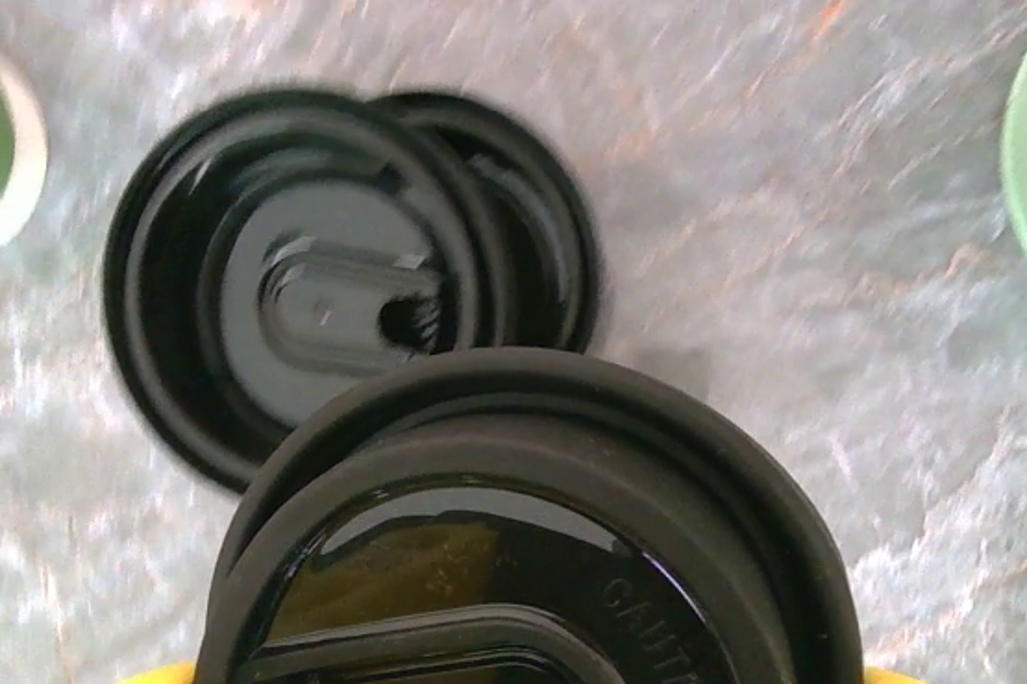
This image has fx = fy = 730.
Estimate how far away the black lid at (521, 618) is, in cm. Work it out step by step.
True size ≈ 7.7 cm
Endpoints: (208, 618), (853, 618)
Apparent size = 853 − 208 = 645 px
Depth = focal length × true size / apparent size = 730 × 7.7 / 645 = 8.7 cm
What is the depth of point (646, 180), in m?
0.194
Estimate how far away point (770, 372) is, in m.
0.192
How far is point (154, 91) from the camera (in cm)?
21.5
